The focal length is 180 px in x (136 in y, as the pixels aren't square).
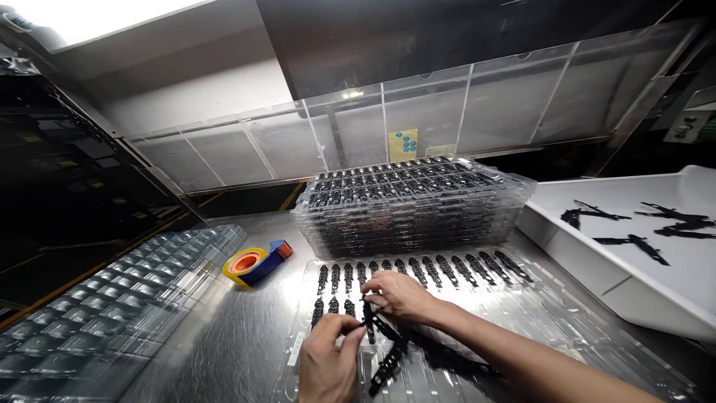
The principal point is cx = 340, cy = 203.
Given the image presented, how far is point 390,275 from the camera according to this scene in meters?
0.299

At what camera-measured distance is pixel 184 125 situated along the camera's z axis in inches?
22.22

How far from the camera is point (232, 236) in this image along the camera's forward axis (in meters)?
0.582

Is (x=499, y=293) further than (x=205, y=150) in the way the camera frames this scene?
No

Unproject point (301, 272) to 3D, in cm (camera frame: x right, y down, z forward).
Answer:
(-10.0, 23.1, 44.7)

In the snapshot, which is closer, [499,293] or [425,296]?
[425,296]

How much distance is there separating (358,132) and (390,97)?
0.457 feet

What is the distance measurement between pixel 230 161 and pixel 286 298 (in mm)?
622

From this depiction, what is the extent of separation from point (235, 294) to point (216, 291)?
0.357 feet

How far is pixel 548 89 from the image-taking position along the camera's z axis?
18.00 inches

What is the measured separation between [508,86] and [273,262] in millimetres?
866

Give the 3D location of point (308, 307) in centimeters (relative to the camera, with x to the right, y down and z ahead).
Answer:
(-6.5, 28.1, 35.8)

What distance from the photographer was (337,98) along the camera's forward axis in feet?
1.595

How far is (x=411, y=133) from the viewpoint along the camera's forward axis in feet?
1.791

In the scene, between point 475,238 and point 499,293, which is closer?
point 499,293

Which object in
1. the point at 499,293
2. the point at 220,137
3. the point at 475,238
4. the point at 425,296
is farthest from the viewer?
the point at 220,137

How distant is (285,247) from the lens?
0.498 meters

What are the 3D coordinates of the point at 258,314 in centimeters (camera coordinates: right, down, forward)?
(-17.4, 30.9, 37.1)

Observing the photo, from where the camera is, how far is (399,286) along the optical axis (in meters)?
0.275

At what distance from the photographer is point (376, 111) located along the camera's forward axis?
1.674ft

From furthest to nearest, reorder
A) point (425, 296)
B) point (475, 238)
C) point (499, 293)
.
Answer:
1. point (475, 238)
2. point (499, 293)
3. point (425, 296)

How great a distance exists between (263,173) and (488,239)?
0.758 meters

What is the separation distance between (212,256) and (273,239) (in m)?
0.175
